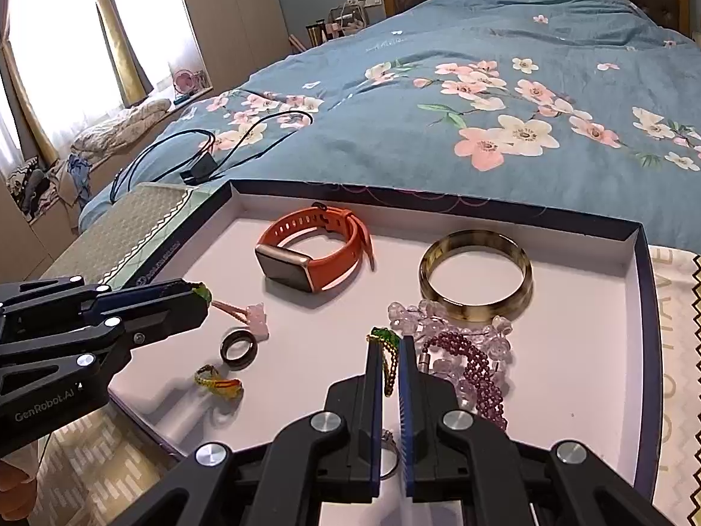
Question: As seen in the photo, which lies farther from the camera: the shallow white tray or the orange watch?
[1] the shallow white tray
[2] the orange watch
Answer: 2

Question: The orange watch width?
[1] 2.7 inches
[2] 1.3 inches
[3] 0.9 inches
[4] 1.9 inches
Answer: 1

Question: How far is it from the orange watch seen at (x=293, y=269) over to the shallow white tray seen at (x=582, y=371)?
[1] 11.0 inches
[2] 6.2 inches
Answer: 2

